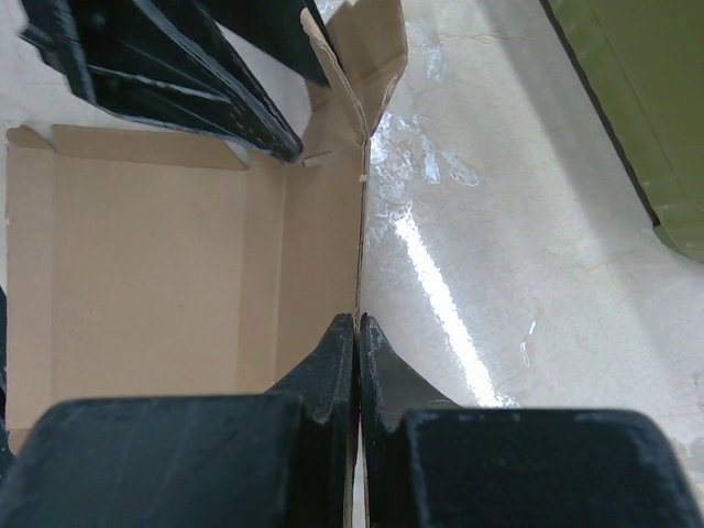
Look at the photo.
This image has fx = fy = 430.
Estimate the camera's range to the spot at (x=198, y=123). Use centimeters. A rough figure will do. -> 17 centimeters
Who's closer to the camera, the spot at (x=574, y=388) or the spot at (x=342, y=151)? -> the spot at (x=342, y=151)
Taking depth into account, what's the distance between the spot at (x=198, y=123) and the spot at (x=574, y=388) (centimeters)? A rough figure will do. -> 28 centimeters
